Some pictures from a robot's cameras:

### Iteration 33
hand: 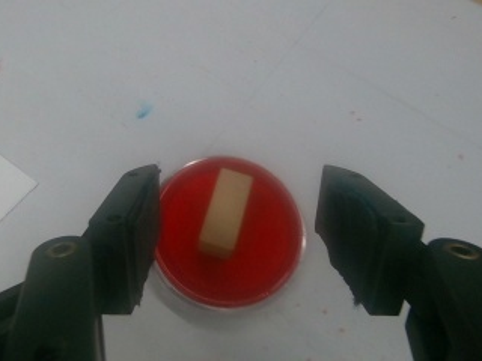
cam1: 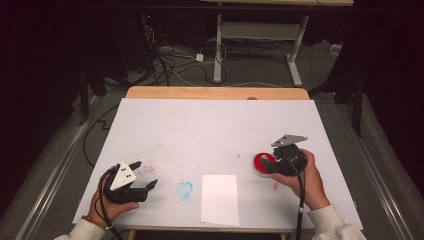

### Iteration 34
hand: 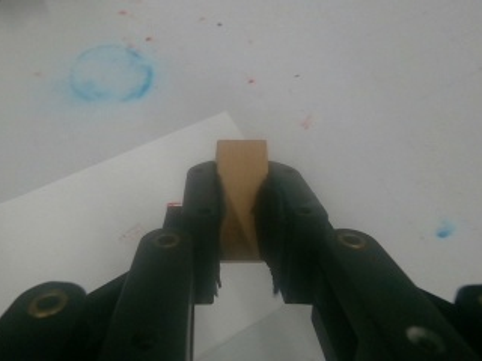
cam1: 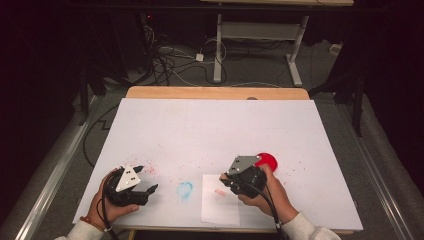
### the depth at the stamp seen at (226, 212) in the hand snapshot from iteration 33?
From the lens, the stamp seen at (226, 212) in the hand snapshot from iteration 33 is about 13.8 centimeters away.

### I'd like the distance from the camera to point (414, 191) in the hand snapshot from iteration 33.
In camera coordinates, point (414, 191) in the hand snapshot from iteration 33 has a depth of 20.7 centimeters.

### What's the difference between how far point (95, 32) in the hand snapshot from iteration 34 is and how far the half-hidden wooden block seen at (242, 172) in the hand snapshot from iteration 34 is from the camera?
Point (95, 32) in the hand snapshot from iteration 34 sits deeper in the scene than the half-hidden wooden block seen at (242, 172) in the hand snapshot from iteration 34, by 9.2 centimeters.

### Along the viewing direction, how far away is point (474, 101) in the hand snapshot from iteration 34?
The depth of point (474, 101) in the hand snapshot from iteration 34 is 23.2 centimeters.

